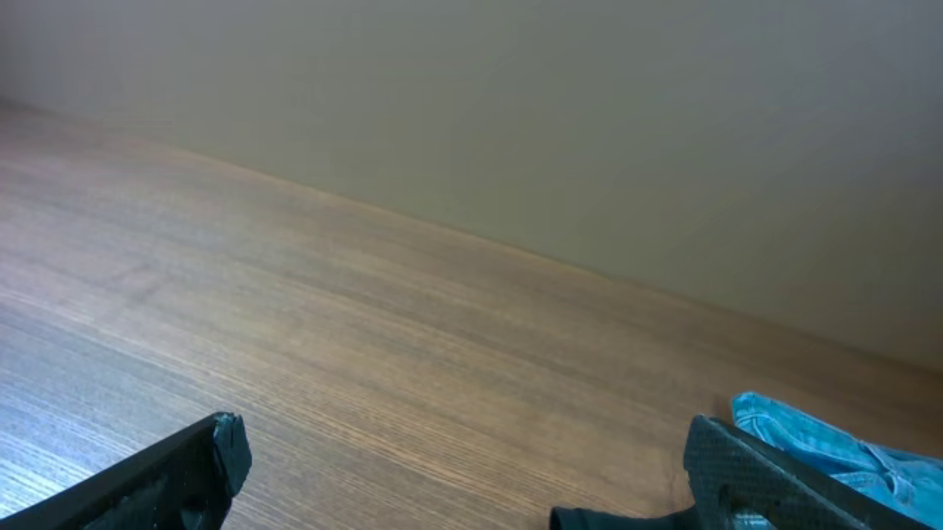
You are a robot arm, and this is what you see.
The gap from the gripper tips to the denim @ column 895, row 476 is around 37.9cm.
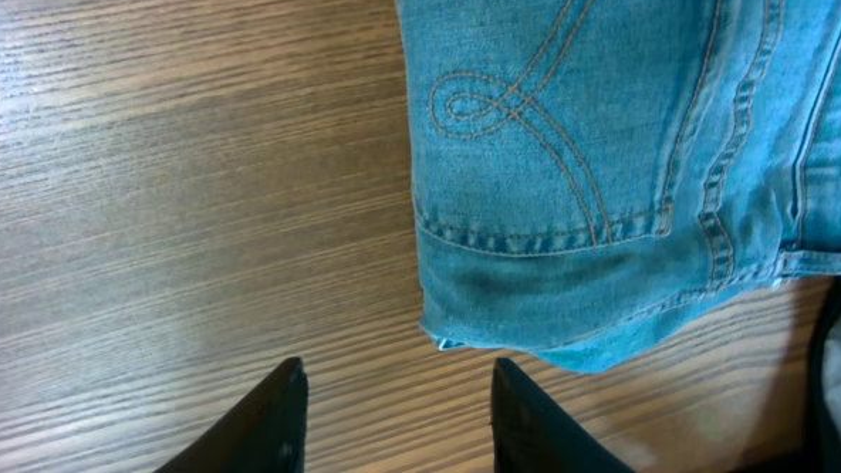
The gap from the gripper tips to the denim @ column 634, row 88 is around 17.4cm.
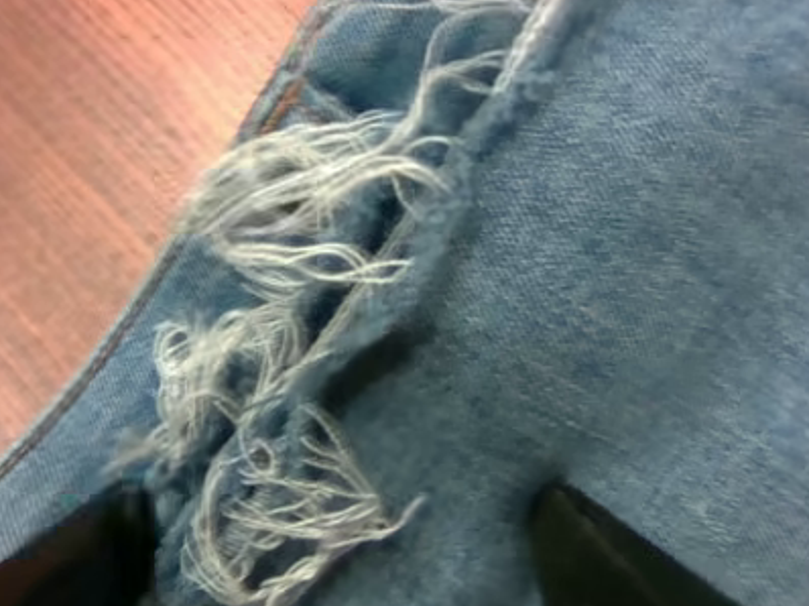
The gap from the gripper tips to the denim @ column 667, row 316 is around 5.5cm.
